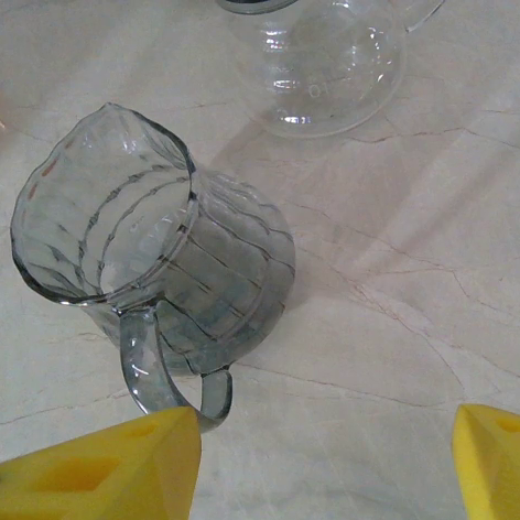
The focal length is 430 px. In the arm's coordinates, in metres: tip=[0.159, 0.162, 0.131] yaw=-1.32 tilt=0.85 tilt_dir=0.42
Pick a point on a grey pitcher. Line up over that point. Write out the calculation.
Grey pitcher: pixel (175, 256)
Spot straight below the gripper: (369, 432)
Gap right in the picture ≈ -0.057 m
Gap up in the picture ≈ 0.057 m
Picture right, in the arm's axes = (cos(yaw), sin(yaw)) = (cos(-1.32), sin(-1.32)) = (0.248, -0.969)
Picture up, in the arm's axes = (-sin(yaw), cos(yaw)) = (0.969, 0.248)
Move = gap right · picture right + gap up · picture up = -0.057 · (0.248, -0.969) + 0.057 · (0.969, 0.248) = (0.041, 0.069) m
New position = tip + move = (0.159, 0.162) + (0.041, 0.069) = (0.200, 0.231) m
Length of the move = √(0.041² + 0.069²) = 0.080 m
Lined up before the move (within 0.02 m)? 0.080 ≥ 0.02, so no
